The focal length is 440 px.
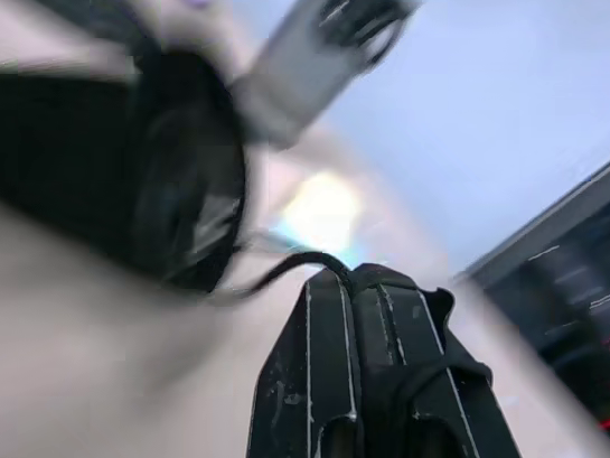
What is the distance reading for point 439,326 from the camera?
0.226ft

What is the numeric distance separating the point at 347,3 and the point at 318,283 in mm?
345

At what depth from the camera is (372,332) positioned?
0.224 feet

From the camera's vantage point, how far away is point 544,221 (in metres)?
0.73

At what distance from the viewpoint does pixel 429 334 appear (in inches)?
2.65

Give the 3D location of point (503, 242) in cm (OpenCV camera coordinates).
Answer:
(34.0, 2.3, 75.7)

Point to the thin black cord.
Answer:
(282, 264)

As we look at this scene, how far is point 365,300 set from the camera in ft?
0.25

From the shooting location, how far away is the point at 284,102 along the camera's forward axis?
0.40 m

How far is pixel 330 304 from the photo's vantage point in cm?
7.5

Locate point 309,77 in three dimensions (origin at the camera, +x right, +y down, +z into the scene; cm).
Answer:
(0.4, -13.3, 39.1)

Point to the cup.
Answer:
(187,212)

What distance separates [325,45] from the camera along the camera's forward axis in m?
0.38
